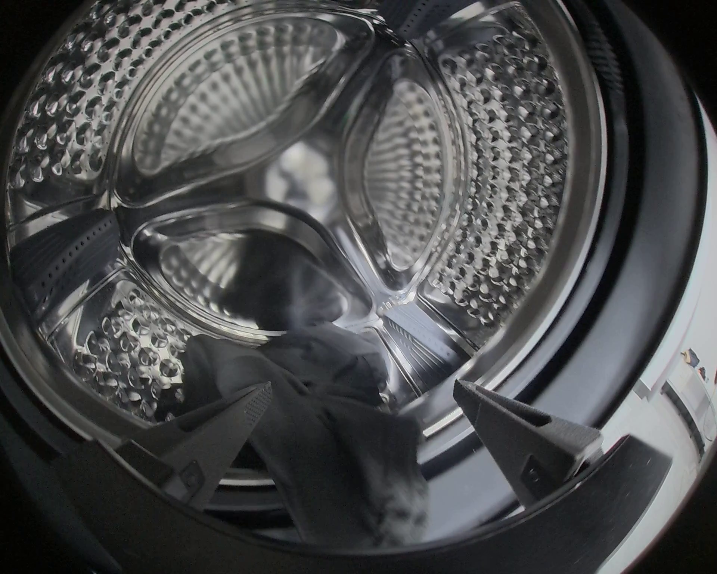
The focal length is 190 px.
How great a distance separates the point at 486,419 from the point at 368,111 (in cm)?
29.8

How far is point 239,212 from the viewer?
0.202 meters

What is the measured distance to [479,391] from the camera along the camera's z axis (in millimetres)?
74

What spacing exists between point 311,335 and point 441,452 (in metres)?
0.211

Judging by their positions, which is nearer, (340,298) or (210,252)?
(210,252)

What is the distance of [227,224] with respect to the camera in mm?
206

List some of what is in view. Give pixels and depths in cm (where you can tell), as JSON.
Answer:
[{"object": "drum", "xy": [314, 172], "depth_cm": 20.5}, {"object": "lip", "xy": [459, 472]}]

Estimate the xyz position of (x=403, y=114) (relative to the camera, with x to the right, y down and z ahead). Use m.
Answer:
(0.061, -0.231, 0.205)

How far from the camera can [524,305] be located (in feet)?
0.414

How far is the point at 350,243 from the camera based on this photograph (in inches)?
10.59

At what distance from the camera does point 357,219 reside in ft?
0.833

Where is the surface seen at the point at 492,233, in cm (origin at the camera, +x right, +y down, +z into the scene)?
(19.1, -7.5, 23.6)

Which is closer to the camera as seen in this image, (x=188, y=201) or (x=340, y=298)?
(x=188, y=201)

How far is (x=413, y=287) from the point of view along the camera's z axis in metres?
0.340

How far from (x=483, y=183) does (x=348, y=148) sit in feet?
0.644

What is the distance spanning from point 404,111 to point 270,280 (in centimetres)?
30.2

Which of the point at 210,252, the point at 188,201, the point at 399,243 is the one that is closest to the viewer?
the point at 188,201

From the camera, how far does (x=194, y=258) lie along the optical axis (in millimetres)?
214
